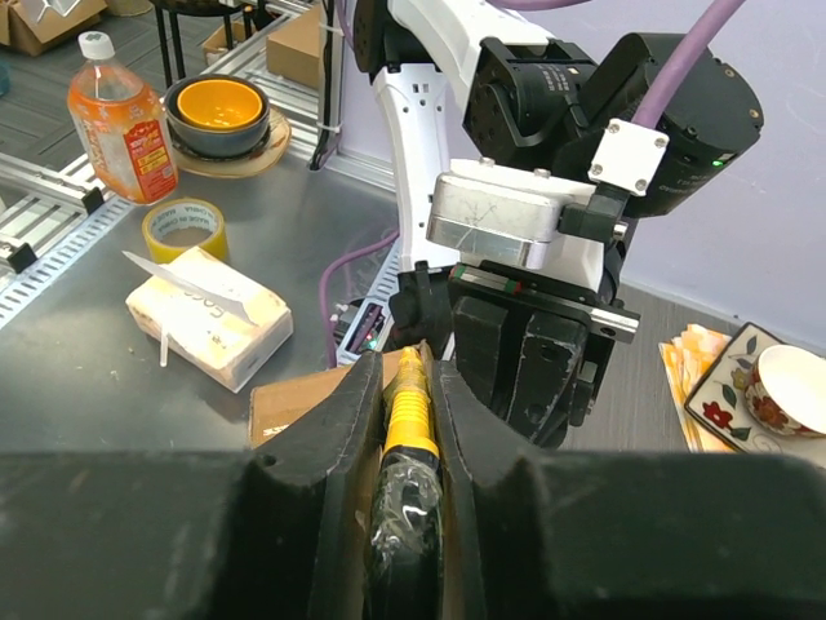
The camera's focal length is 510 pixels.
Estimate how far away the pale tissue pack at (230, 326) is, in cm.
52.5
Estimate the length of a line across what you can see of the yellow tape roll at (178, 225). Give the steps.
Physical span: about 9.4 cm
Edges: (142, 232), (225, 228)
Span in the image = sqrt((225 - 142)^2 + (232 - 228)^2) = 83 px
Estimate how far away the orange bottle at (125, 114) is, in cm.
60.6
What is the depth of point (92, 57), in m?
0.545
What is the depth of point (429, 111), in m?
0.477
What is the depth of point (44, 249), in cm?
60.9
